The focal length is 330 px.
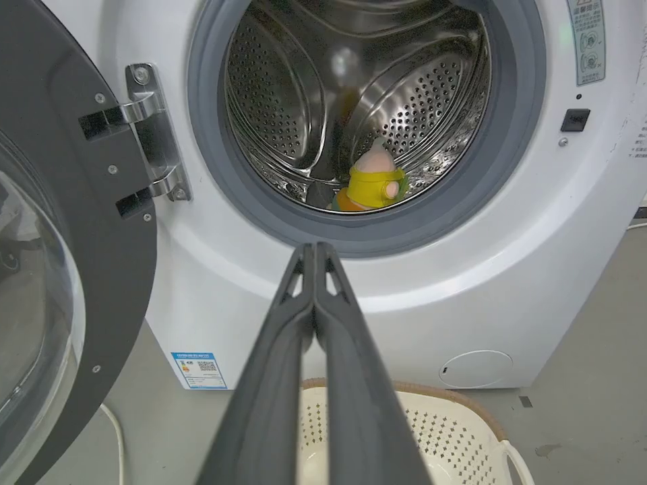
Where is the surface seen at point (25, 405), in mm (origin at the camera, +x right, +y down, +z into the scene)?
(-231, 127, 245)

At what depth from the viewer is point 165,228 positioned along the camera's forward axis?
38.0 cm

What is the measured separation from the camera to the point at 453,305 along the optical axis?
44.0 centimetres

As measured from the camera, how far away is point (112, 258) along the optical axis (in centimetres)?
30.0

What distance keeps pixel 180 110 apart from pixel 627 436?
0.808 meters

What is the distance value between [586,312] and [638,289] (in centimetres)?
18.3

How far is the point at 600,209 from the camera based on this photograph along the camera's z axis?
346 mm

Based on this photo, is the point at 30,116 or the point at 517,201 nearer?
the point at 30,116

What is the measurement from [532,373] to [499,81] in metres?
0.469

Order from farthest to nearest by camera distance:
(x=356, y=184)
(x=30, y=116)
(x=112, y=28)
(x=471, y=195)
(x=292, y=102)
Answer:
(x=292, y=102) → (x=356, y=184) → (x=471, y=195) → (x=112, y=28) → (x=30, y=116)

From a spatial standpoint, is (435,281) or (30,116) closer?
(30,116)

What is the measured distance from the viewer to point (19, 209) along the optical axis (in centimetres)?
23.2

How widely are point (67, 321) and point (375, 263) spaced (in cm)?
32.0

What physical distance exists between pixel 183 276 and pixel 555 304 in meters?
0.493

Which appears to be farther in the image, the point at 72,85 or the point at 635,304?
the point at 635,304

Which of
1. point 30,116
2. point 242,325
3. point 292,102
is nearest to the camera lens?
point 30,116

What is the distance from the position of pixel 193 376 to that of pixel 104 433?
19.1cm

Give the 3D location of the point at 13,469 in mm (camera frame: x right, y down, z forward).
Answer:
(-199, 146, 200)

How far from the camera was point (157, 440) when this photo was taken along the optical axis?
555 mm

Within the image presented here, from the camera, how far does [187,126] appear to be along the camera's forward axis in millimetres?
329

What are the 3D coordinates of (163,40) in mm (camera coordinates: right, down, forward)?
(-143, -180, 282)

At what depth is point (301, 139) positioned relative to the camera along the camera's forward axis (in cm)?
71.8

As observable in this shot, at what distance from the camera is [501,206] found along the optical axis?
37.2 cm
